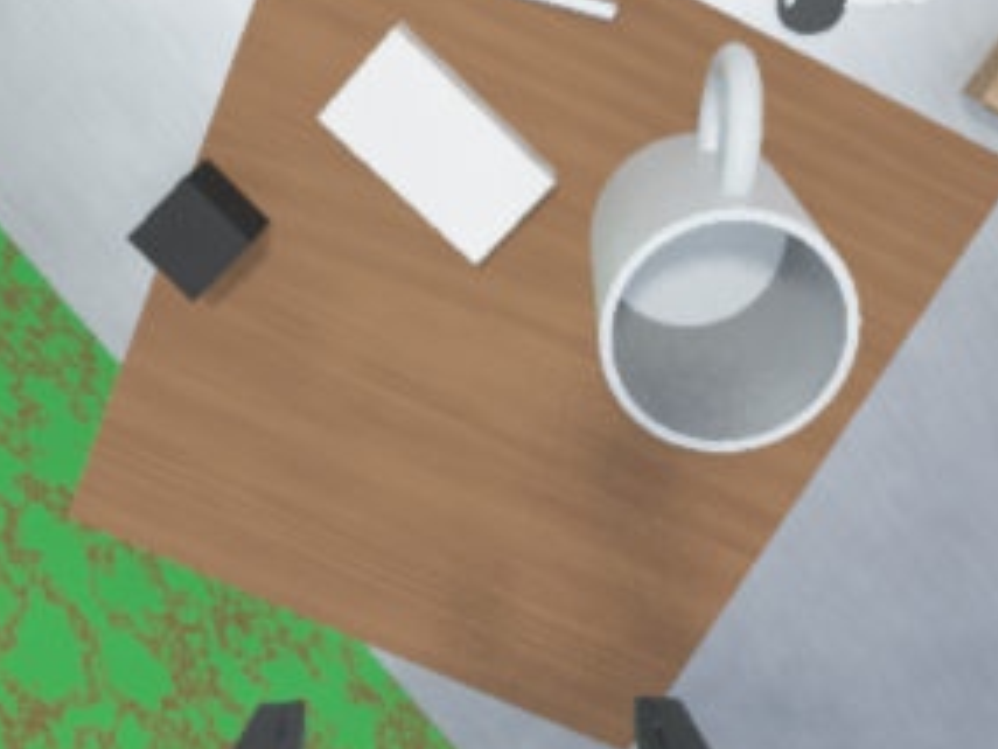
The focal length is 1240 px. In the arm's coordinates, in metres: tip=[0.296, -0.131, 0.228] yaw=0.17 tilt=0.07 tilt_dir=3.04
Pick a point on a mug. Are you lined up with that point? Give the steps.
Mug: at (719, 292)
Spot straight below the gripper: (522, 197)
Gap right in the image ≈ 0.072 m
Gap up in the image ≈ -0.040 m
Image right, in the arm's axes = (cos(yaw), sin(yaw)) = (cos(0.17), sin(0.17)) = (0.986, 0.169)
Image up, in the arm's axes = (-sin(yaw), cos(yaw)) = (-0.169, 0.986)
Move = gap right * image right + gap up * image up = 0.072 * (0.986, 0.169) + (-0.040) * (-0.169, 0.986) = (0.078, -0.027) m
Target = tip + move = (0.296, -0.131) + (0.078, -0.027) = (0.374, -0.158) m
Distance to move = sqrt(0.078^2 + (-0.027)^2) = 0.083 m
Lined up (within 0.02 m)? 0.083 >= 0.02, so no
